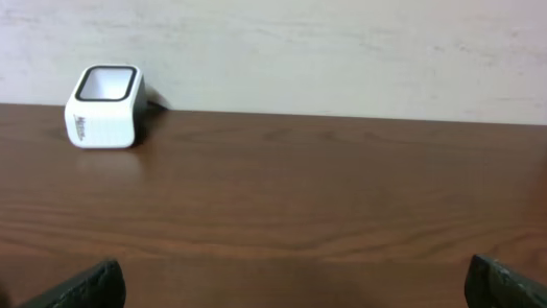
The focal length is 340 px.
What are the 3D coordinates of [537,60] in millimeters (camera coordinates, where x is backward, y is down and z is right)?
(-557, -161, 450)

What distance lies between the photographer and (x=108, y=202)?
15.15 inches

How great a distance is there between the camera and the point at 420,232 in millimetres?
355

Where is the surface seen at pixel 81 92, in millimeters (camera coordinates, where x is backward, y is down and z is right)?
(-478, -84, -263)

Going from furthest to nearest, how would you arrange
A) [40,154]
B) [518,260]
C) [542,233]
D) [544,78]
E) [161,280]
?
1. [544,78]
2. [40,154]
3. [542,233]
4. [518,260]
5. [161,280]

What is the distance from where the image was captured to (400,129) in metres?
0.576

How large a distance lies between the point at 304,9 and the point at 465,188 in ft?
1.152

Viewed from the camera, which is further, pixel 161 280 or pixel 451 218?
pixel 451 218

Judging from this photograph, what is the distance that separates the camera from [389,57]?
562 mm

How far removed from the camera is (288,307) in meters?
0.272

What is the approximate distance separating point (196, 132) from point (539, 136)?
0.595m

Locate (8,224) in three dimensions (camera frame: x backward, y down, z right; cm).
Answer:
(-34.7, 7.1, -26.5)

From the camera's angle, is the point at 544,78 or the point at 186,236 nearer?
the point at 186,236

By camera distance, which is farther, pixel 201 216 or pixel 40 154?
pixel 40 154

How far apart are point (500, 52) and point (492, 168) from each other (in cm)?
21.6

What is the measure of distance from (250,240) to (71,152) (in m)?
0.299

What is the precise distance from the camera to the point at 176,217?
0.365 m

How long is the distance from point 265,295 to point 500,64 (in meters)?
0.556

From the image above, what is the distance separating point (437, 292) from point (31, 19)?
670mm

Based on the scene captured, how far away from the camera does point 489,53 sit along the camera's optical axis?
0.554 m

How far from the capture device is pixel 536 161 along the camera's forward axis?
499mm

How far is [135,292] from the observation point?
0.281 metres

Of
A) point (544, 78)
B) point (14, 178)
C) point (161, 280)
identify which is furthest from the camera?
point (544, 78)
